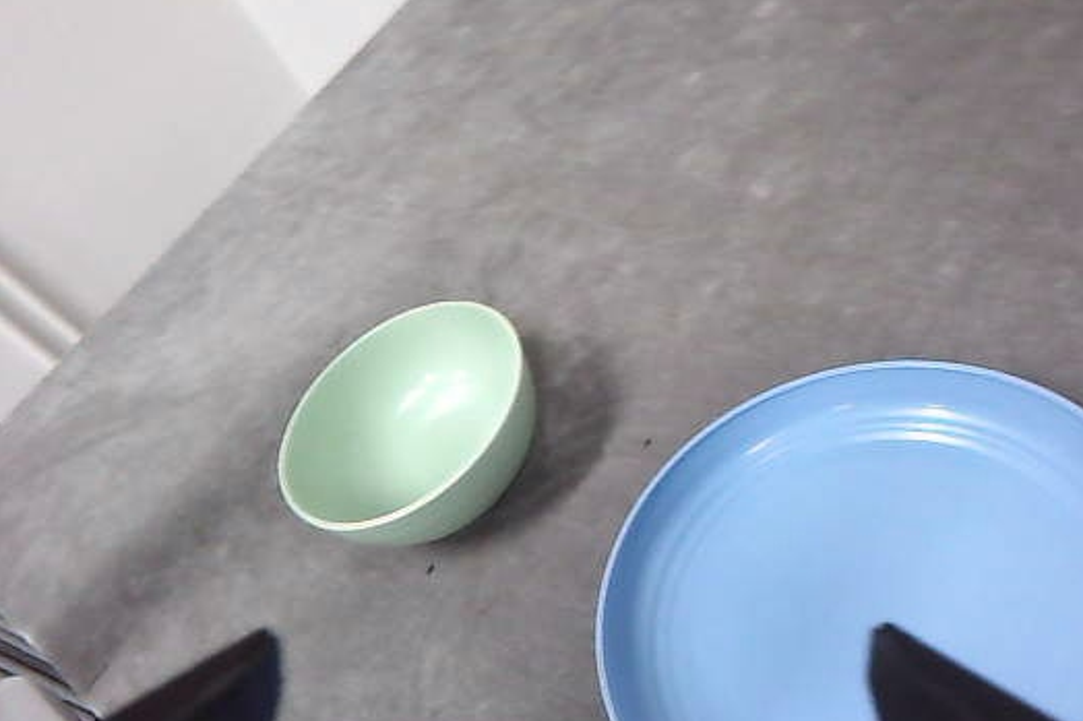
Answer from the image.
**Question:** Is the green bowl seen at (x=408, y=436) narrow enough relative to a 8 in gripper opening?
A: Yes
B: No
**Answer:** A

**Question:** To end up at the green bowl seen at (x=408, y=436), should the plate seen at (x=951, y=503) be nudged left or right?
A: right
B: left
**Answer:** B

